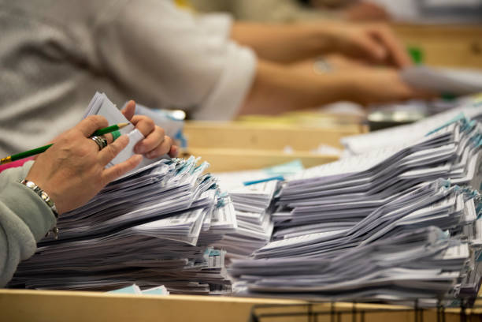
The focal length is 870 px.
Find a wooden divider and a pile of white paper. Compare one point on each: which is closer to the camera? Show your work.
Wooden divider: pixel (261, 144), depth ≈ 183.1 cm
Pile of white paper: pixel (140, 234), depth ≈ 119.2 cm
Depths: 119.2 < 183.1
Closer: pile of white paper
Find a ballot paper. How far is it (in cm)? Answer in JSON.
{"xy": [116, 118], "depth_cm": 121.3}
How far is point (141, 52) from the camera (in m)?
1.82
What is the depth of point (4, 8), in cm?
163.9
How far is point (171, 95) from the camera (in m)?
1.91
